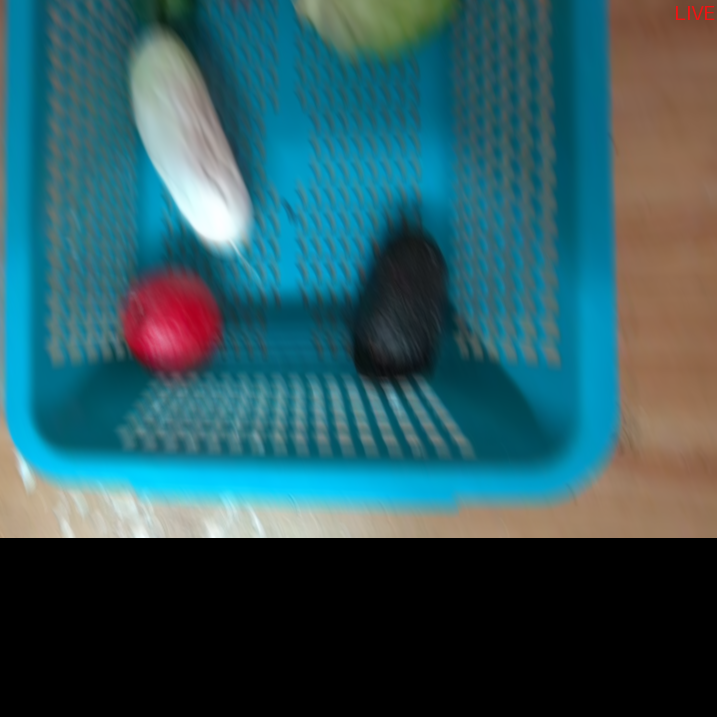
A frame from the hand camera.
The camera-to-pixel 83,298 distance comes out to 23 cm.
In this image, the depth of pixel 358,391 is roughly 28 cm.
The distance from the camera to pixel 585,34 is 23 cm.
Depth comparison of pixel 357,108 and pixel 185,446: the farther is pixel 357,108.
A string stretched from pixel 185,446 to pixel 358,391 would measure 11 cm.
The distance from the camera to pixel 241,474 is 19 cm.
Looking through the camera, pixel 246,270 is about 30 cm away.
